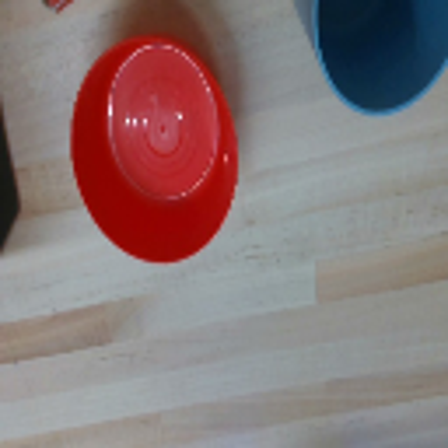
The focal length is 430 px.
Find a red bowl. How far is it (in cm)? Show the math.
Pixel: (155, 145)
Opposite edges: (71, 150), (236, 150)
Apparent size = 236 - 71 = 165 px
Actual size ≈ 11.9 cm
Depth = focal length × actual size / apparent size = 430 × 11.9 / 165 = 31.0 cm
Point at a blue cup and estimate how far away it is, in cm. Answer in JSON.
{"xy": [379, 57], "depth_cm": 27.1}
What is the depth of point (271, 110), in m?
0.33
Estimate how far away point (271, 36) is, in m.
0.31
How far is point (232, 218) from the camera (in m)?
0.37
